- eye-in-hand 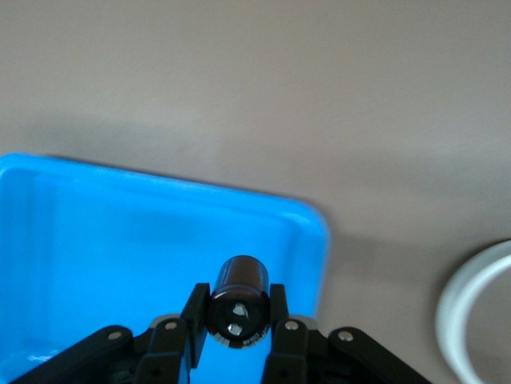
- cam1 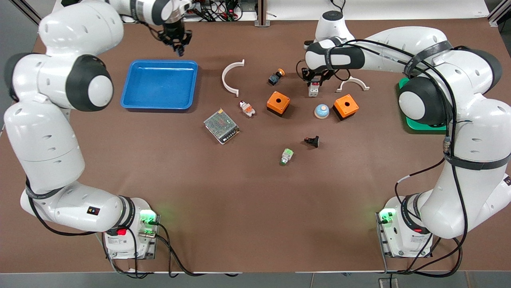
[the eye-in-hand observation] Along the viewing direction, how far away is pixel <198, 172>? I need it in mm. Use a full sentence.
From where the picture was taken, pixel <198, 172> is about 300 millimetres away.
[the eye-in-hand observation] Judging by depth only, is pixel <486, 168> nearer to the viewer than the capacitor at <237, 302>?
No.
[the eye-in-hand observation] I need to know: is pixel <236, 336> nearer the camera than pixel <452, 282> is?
Yes.
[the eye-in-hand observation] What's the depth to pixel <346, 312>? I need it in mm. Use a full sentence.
Pixel <346, 312> is at a depth of 302 millimetres.
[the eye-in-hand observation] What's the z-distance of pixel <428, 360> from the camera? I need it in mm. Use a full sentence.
The image puts pixel <428, 360> at a depth of 298 millimetres.
